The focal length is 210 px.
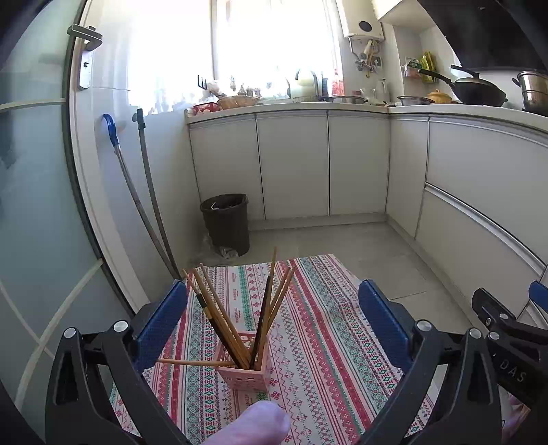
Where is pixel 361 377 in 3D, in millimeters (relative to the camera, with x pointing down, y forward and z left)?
(276, 279, -157)

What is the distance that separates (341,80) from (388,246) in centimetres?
136.1

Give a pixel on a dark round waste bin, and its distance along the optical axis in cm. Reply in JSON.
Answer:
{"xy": [227, 223], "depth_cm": 103.8}

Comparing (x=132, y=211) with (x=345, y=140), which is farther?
(x=345, y=140)

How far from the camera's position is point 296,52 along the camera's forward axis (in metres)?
1.380

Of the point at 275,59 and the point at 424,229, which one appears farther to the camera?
the point at 275,59

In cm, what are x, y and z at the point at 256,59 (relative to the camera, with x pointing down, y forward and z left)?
(-143.0, 142.6, 15.8)

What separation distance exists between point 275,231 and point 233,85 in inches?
49.79

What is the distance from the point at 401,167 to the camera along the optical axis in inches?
40.35

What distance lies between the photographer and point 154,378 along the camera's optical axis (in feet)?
0.926

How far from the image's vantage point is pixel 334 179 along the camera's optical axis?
3.994ft

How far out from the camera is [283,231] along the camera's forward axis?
135.9 centimetres

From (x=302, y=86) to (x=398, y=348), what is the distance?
168.8 centimetres

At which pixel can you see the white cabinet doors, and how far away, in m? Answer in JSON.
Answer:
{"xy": [291, 164], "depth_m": 1.185}

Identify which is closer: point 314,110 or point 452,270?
point 452,270

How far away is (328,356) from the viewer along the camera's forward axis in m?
0.336

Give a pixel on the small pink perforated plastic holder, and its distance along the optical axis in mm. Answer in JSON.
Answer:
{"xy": [247, 373], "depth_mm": 234}

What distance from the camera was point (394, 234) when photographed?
1196 mm

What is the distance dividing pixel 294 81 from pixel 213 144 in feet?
2.531

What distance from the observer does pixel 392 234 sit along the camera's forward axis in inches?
47.55
